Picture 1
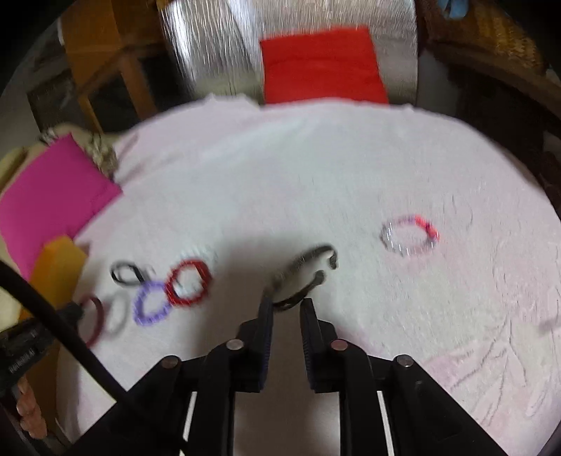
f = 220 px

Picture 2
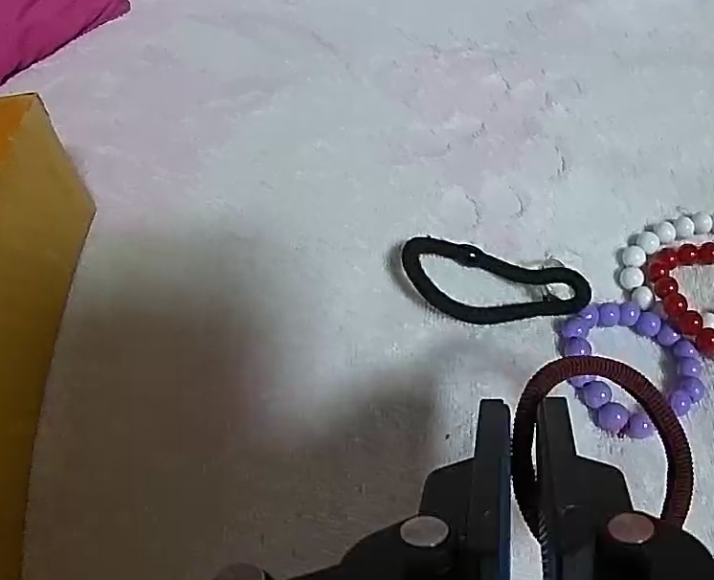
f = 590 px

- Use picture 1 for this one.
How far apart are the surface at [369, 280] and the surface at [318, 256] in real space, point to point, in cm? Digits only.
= 4.9
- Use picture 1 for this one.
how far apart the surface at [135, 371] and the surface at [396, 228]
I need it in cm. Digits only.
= 28.7
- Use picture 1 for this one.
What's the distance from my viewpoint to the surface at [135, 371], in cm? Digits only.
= 14.3
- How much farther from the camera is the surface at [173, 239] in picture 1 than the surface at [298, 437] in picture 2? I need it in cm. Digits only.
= 6.8
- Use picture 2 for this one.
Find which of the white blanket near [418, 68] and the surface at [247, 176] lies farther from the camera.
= white blanket near [418, 68]
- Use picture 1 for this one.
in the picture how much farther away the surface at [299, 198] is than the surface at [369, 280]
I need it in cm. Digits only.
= 7.3
